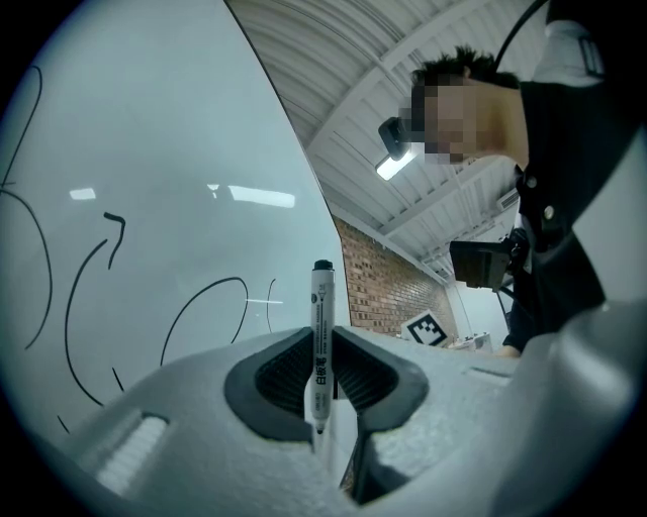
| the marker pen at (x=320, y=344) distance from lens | 3.8 in |
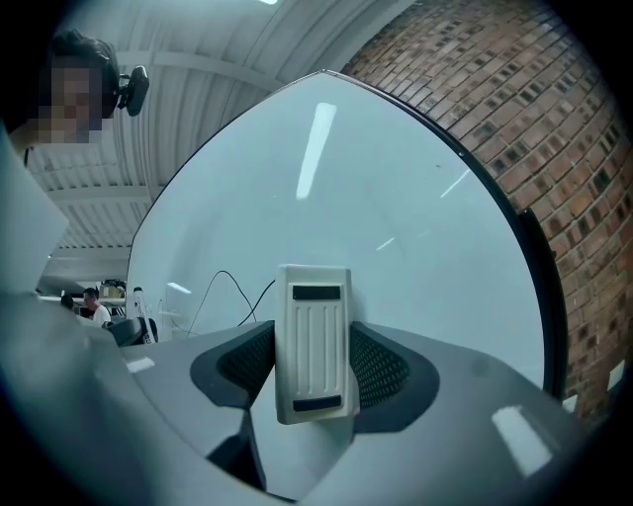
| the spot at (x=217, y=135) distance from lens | 13.1 in |
